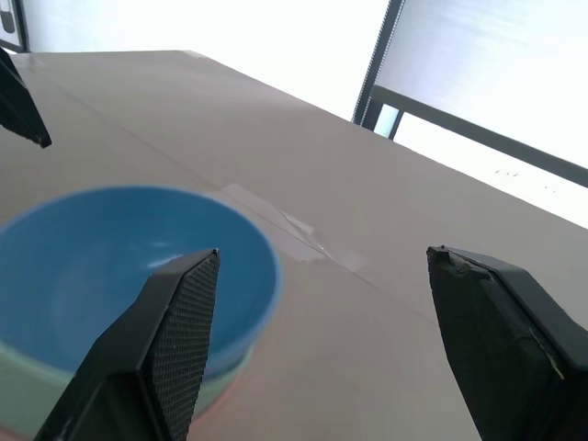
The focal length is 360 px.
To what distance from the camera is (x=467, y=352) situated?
0.078m

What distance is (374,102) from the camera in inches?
33.49

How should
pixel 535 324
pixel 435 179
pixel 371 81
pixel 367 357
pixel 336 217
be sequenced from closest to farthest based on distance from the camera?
pixel 535 324 < pixel 367 357 < pixel 336 217 < pixel 435 179 < pixel 371 81

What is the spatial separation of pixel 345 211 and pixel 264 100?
39.3cm

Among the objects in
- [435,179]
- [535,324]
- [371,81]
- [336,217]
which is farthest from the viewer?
[371,81]

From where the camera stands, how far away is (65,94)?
1.696 feet

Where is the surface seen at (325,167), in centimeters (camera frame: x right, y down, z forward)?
(5.2, -7.5, 52.2)

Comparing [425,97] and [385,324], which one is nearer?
[385,324]

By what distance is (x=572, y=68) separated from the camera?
2.112ft

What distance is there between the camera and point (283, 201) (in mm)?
420

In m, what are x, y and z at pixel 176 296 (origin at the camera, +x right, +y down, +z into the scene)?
(-0.022, 0.015, 0.072)

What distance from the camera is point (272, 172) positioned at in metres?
0.471

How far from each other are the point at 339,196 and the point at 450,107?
0.448 m

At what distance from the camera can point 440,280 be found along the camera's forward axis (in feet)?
0.304

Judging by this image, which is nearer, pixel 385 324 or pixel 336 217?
pixel 385 324

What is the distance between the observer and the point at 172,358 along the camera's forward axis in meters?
0.068

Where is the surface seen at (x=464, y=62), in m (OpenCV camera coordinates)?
(0.359, -0.324, 0.740)

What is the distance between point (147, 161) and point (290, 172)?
178 millimetres

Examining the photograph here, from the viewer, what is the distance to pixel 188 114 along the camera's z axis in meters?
0.563

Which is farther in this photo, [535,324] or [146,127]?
[146,127]

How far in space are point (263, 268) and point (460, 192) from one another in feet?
1.515
